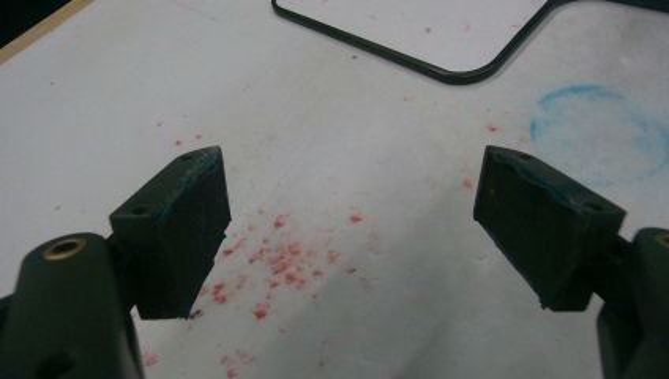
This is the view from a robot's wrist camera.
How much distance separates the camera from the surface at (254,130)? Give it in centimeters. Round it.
18 cm

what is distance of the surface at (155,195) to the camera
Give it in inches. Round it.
3 in

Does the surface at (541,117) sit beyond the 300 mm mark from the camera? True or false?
False

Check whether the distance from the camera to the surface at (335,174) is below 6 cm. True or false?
False

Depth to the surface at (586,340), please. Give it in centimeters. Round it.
10 cm

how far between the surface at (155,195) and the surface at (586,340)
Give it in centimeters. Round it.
12 cm

